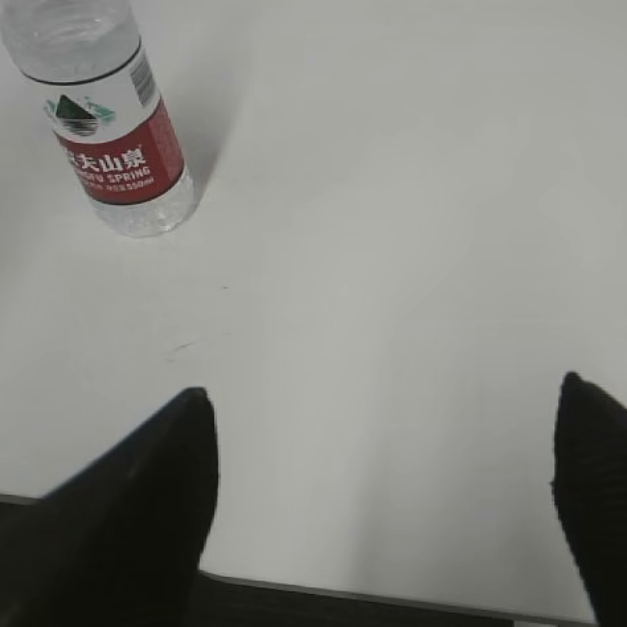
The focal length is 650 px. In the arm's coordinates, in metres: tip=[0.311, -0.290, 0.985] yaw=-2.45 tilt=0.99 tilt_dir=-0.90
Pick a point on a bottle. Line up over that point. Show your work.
Bottle: at (77, 46)
Where the gripper would land: (367, 600)
Offset right in the picture ≈ -0.143 m
Offset up in the picture ≈ 0.232 m
Picture right, in the arm's axes = (cos(yaw), sin(yaw)) = (cos(-2.45), sin(-2.45)) = (-0.770, -0.638)
Picture up, in the arm's axes = (-sin(yaw), cos(yaw)) = (0.638, -0.770)
Move = offset right × picture right + offset up × picture up = -0.143 × (-0.770, -0.638) + 0.232 × (0.638, -0.770) = (0.258, -0.087) m
Goal = tip + move = (0.311, -0.290) + (0.258, -0.087) = (0.569, -0.377) m
Distance to move = √(0.258² + (-0.087)²) = 0.272 m
Lined up already (within 0.02 m)? 0.272 ≥ 0.02, so no
